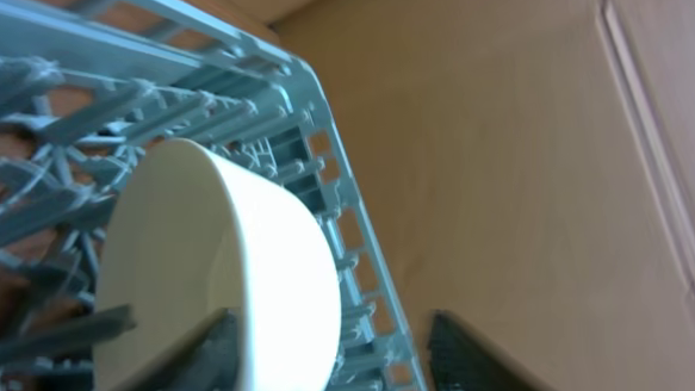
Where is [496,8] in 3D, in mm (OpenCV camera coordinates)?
(210, -263, 545)

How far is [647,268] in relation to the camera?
1.648ft

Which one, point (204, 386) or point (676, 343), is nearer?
point (204, 386)

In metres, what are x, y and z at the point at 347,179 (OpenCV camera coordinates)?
(0.000, -0.018, 0.436)

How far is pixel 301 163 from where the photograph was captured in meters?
0.432

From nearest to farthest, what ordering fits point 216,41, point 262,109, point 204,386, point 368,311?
point 204,386 < point 216,41 < point 368,311 < point 262,109

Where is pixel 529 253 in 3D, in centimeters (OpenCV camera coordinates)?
(25.1, 7.9, 54.2)

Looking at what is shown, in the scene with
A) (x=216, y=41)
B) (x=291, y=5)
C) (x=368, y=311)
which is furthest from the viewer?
(x=291, y=5)

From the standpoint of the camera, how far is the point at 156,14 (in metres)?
0.235

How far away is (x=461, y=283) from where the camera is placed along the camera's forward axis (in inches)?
22.50

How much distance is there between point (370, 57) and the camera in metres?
0.604

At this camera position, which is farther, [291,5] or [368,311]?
[291,5]

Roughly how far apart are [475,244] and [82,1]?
1.703 ft

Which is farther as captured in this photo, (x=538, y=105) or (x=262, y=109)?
(x=538, y=105)

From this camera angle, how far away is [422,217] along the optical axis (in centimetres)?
58.5

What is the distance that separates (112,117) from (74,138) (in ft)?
0.107

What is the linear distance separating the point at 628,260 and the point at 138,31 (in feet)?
1.951

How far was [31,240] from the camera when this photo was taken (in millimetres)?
201

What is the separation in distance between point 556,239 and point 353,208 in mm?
295

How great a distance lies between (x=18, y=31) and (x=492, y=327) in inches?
23.48

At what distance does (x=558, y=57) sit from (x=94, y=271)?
1.882 ft

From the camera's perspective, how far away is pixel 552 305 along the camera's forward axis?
0.537 meters

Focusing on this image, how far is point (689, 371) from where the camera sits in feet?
1.627
